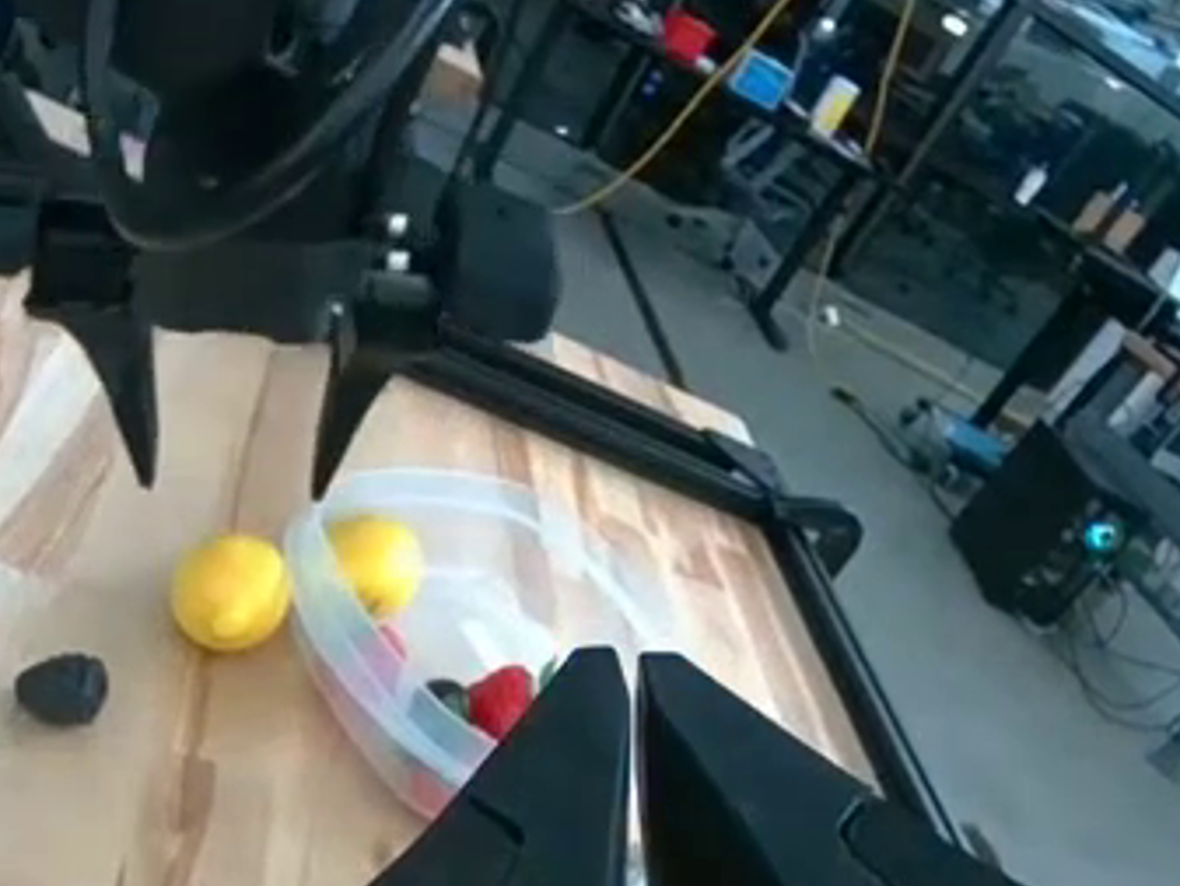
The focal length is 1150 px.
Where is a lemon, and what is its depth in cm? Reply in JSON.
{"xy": [229, 579], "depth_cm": 40.4}
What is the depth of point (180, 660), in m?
0.41
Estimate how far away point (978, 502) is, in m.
3.79
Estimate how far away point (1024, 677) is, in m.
3.24
